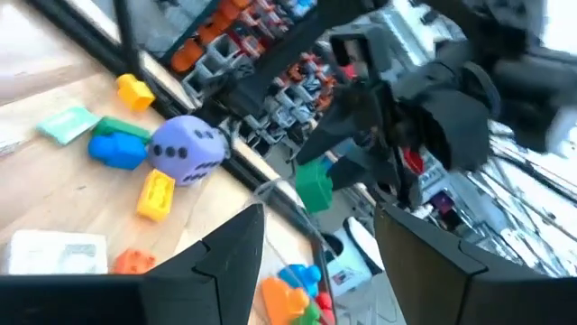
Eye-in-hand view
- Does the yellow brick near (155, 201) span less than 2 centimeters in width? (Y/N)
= N
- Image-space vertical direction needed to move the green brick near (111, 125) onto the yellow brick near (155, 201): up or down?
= down
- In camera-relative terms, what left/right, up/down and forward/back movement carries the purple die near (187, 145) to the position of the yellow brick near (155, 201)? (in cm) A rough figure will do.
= left: 2, down: 7 and back: 4
